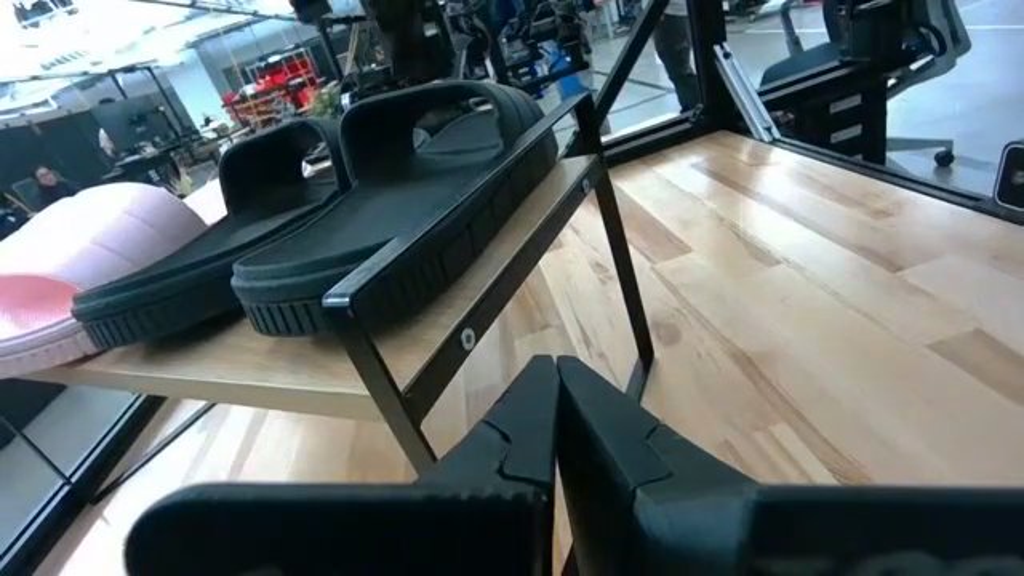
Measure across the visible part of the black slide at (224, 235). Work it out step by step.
Physical size ≈ 14.6 cm
Edges: (108, 347), (334, 130)
Size in the image = √((334 - 108)² + (347 - 130)²) = 313 px
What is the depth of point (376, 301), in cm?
14.1
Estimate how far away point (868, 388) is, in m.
0.276
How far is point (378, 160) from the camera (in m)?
0.280
